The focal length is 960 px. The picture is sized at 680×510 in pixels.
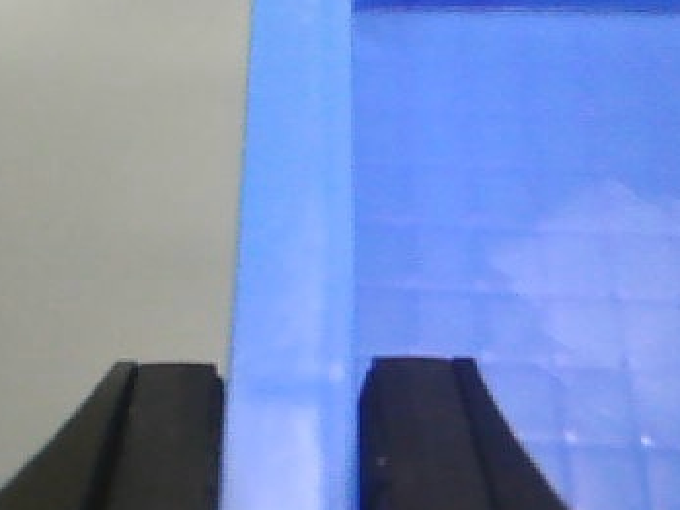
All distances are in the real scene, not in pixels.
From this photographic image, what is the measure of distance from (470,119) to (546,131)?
0.083 ft

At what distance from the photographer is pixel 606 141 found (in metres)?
0.315

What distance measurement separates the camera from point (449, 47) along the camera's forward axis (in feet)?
1.114

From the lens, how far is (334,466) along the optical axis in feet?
0.373

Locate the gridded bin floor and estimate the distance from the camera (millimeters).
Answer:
(610, 306), 301 millimeters

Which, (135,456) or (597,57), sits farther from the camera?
(597,57)

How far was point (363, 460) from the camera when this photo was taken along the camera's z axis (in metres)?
0.110

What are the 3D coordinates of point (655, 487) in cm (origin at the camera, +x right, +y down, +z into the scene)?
(8.4, 6.1, 27.5)

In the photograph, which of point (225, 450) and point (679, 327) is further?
point (679, 327)

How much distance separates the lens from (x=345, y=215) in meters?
0.128

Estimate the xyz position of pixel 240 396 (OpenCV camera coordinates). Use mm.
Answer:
(-11, 16, 110)

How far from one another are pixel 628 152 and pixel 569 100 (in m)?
0.025

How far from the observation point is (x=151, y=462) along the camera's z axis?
0.098 m

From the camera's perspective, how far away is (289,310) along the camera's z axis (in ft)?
0.330

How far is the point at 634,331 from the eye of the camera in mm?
297

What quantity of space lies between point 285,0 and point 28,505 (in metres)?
0.065

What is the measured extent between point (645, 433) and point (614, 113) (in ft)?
0.329
